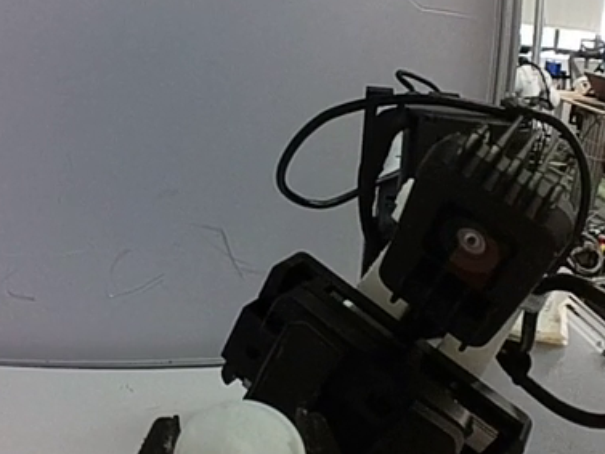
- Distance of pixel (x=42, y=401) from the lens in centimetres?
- ~72.0 cm.
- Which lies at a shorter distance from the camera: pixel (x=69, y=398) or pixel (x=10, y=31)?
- Pixel (x=10, y=31).
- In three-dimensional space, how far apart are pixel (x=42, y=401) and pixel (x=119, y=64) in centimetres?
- ~50.2 cm.
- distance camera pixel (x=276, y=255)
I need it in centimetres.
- ~84.7 cm.
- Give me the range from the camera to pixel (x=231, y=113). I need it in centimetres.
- ~73.7 cm.
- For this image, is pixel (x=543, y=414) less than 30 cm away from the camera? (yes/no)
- No.
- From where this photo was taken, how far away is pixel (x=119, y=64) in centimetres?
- ~67.3 cm.
